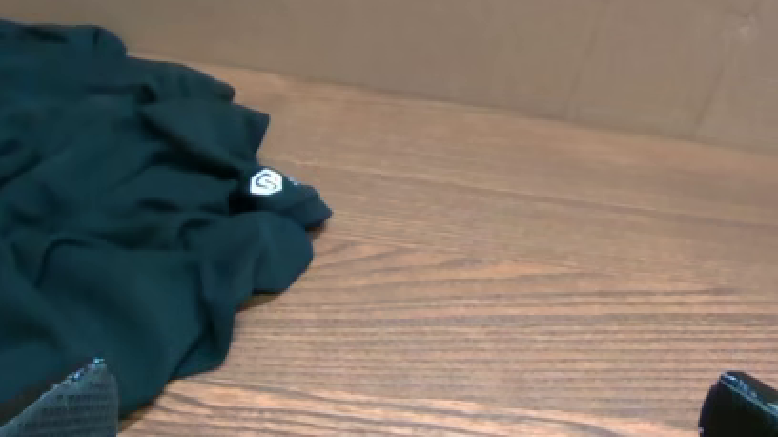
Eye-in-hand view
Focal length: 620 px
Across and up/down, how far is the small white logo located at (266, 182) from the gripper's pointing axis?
left 3.4 inches, down 3.7 inches

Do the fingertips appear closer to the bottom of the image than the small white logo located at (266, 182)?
yes

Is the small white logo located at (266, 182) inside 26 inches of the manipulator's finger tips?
yes

